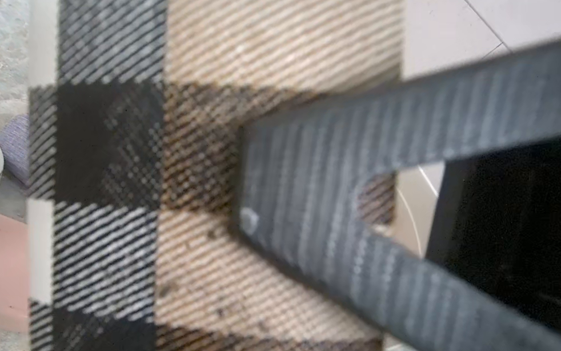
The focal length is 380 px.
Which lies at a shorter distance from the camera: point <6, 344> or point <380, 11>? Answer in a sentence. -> The nearer to the camera, of point <6, 344> and point <380, 11>, is point <380, 11>.
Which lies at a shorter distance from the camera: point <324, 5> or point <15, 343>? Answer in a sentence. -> The nearer to the camera, of point <324, 5> and point <15, 343>, is point <324, 5>.
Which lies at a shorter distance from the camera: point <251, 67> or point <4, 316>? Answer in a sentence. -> The nearer to the camera, of point <251, 67> and point <4, 316>, is point <251, 67>.
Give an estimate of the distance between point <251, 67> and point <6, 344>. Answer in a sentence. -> The vector from point <251, 67> to point <6, 344> has a length of 27 cm.
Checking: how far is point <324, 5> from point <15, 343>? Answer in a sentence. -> From point <324, 5> to point <15, 343> it is 28 cm.
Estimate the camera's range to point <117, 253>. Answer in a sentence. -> The z-distance from the camera to point <117, 253> is 5 cm.
